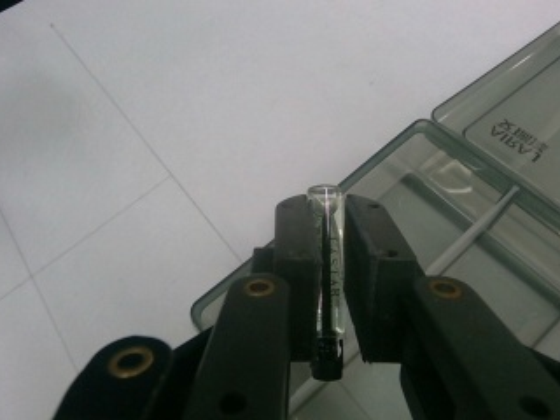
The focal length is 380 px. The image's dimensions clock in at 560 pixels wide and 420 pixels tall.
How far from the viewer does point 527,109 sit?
199 millimetres

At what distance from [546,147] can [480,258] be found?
0.064m

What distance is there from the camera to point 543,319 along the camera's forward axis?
16.0 centimetres

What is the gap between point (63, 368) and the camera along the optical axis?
184 mm

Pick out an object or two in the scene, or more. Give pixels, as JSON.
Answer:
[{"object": "small clear glass tube", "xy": [326, 263]}]

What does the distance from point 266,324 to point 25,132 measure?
0.269m

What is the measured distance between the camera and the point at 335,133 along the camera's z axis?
0.220m

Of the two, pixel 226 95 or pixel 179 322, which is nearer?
pixel 179 322

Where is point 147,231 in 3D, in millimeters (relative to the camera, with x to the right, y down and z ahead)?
(-72, 12, 210)

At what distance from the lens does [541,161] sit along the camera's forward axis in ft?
0.626

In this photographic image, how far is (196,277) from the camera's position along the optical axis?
194 millimetres

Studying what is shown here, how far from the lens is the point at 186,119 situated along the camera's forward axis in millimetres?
242

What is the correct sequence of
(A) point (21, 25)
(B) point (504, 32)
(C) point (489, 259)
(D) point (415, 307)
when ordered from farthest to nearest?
(A) point (21, 25) → (B) point (504, 32) → (C) point (489, 259) → (D) point (415, 307)

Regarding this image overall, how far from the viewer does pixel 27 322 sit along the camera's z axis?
0.648 ft

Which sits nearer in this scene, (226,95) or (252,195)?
(252,195)

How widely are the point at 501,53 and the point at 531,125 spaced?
0.062 metres

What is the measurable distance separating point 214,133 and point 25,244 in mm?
124

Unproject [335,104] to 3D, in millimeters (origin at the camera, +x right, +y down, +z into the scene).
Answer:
(34, -64, 230)
